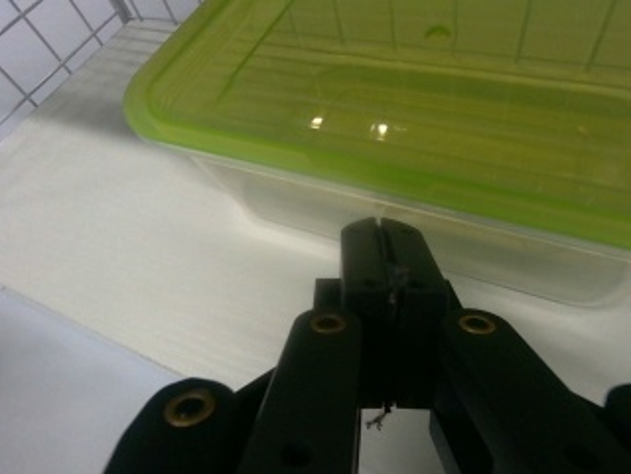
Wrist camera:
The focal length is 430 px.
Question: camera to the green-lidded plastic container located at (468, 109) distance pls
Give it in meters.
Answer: 0.159 m

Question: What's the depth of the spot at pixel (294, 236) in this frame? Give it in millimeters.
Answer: 144 mm

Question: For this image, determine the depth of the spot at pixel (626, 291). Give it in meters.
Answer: 0.105 m

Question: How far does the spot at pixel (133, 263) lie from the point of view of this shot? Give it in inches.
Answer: 6.0 in

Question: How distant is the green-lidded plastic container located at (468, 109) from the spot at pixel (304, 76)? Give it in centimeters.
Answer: 7.1 cm

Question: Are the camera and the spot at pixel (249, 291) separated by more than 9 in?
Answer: no

